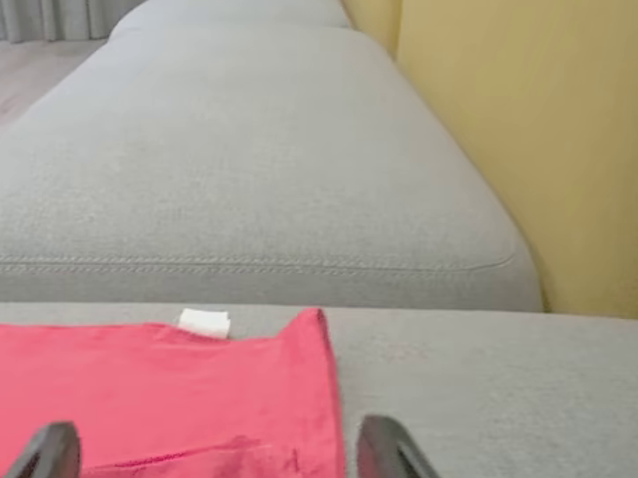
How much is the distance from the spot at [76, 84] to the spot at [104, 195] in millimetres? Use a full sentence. The straight-line distance between the spot at [76, 84] and the spot at [104, 195] is 437 mm.
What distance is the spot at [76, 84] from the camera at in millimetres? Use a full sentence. In camera coordinates, the spot at [76, 84] has a depth of 957 mm.
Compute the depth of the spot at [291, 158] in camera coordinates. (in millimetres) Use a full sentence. Seen from the camera, the spot at [291, 158] lies at a depth of 667 mm.
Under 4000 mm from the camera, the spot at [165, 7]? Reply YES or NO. YES
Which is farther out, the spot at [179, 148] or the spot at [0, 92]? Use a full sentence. Between the spot at [179, 148] and the spot at [0, 92], the object deeper in the scene is the spot at [0, 92].
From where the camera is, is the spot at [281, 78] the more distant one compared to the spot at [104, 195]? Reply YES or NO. YES
